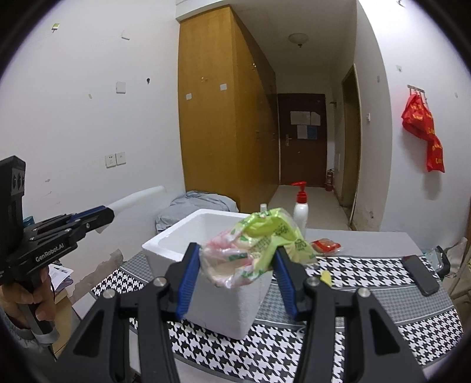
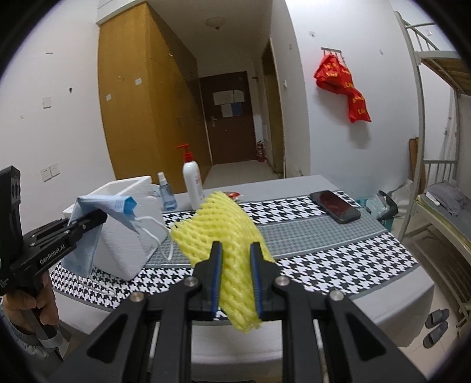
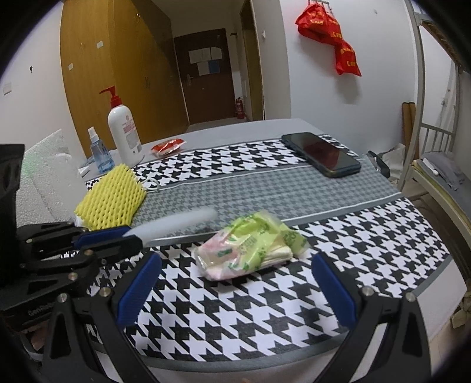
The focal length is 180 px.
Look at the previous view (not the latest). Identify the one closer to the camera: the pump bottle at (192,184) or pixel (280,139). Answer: pump bottle at (192,184)
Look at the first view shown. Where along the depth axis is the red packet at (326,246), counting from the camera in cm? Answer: 45.4
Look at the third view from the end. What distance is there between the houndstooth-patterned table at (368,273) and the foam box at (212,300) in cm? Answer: 39.2
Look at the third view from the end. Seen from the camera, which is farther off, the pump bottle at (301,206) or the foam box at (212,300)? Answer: pump bottle
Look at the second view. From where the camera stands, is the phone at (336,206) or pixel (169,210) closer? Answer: phone at (336,206)
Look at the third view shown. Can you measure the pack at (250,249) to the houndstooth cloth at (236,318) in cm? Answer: 5.6
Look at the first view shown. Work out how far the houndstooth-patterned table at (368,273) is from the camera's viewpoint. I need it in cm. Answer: 34.0
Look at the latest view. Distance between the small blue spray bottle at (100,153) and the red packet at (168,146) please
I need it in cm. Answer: 20.3
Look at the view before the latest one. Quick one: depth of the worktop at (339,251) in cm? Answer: 30.4
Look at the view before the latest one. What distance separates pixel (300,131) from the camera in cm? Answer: 149.7
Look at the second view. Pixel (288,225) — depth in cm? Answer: 41.2
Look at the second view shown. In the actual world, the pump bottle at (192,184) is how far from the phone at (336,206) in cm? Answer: 40.2
